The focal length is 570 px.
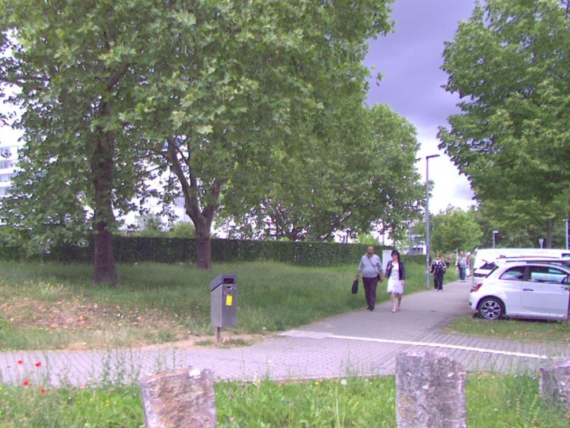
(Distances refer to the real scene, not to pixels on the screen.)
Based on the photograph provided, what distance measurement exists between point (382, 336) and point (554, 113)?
5.01 metres

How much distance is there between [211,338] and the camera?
31.3 ft

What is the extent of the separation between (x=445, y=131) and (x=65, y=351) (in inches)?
352

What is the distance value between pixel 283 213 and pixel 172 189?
18597 mm

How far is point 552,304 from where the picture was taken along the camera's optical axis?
15401mm

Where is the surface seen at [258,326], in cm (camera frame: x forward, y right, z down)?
(1134, -53, 214)

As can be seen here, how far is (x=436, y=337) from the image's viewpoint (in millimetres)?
11162

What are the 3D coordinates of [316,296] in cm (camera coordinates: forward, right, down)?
(1717, 87, 235)

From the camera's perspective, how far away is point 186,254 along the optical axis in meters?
31.5

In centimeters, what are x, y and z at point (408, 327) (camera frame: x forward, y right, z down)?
(1274, 255, 233)

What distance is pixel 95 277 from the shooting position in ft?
59.2

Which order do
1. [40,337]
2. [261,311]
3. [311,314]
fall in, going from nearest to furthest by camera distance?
[40,337] < [261,311] < [311,314]

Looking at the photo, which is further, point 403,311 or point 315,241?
point 315,241

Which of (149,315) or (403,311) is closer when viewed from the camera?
(149,315)

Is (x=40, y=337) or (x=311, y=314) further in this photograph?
(x=311, y=314)

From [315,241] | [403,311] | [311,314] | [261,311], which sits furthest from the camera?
[315,241]

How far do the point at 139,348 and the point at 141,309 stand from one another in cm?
341

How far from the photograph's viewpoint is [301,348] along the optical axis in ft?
30.3

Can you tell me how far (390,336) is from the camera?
1109 centimetres

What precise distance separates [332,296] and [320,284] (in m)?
1.79

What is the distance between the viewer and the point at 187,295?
1372 centimetres

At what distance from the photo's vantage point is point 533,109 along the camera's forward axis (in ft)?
42.8

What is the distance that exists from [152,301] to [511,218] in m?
19.5
